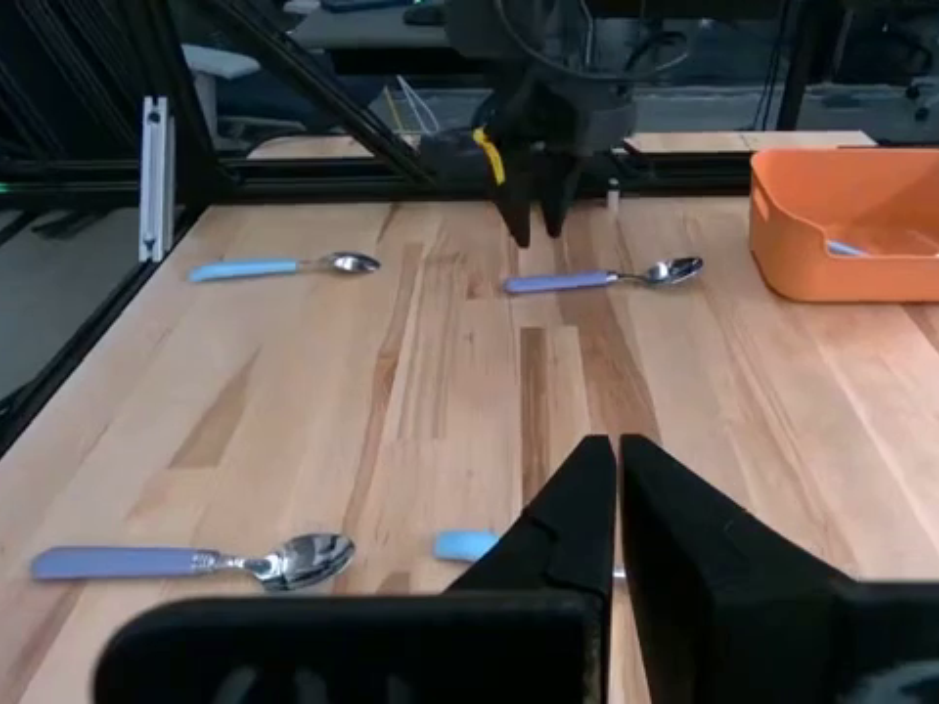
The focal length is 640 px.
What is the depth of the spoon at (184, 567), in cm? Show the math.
True span ≈ 15.9 cm
Edge pixels: (32, 575), (348, 560)
Span in the image = sqrt((348 - 32)^2 + (575 - 560)^2) = 316 px
Distance from the camera = focal length * true span / span in the image = 640 * 15.9 / 316 = 32.2 cm
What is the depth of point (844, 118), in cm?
324.2
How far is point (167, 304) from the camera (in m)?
0.50
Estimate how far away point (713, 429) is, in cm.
40.6
